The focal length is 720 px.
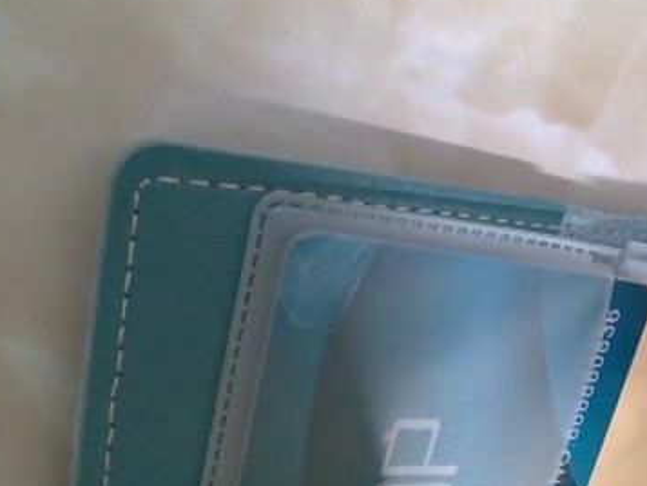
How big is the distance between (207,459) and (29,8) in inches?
1.99

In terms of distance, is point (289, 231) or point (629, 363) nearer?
point (289, 231)

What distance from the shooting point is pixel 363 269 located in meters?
0.082

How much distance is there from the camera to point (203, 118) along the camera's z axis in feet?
0.260

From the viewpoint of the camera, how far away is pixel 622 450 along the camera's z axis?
0.103 metres

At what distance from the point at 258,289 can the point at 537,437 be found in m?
0.046

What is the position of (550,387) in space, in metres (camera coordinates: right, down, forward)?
(0.031, 0.020, 0.095)

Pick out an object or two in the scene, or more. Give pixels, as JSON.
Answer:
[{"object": "clear sleeve", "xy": [405, 401]}]

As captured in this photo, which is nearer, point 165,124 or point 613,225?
point 165,124

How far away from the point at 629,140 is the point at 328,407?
6.0cm

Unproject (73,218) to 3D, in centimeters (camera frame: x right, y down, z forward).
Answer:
(-2.6, -0.2, 7.6)

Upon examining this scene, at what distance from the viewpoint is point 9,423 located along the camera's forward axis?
0.258 ft

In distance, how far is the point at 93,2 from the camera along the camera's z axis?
72 mm

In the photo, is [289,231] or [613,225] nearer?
[289,231]

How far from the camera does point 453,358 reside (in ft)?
0.289

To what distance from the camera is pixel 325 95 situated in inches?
3.30

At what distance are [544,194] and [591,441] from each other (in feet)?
0.121

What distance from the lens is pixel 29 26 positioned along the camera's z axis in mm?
71
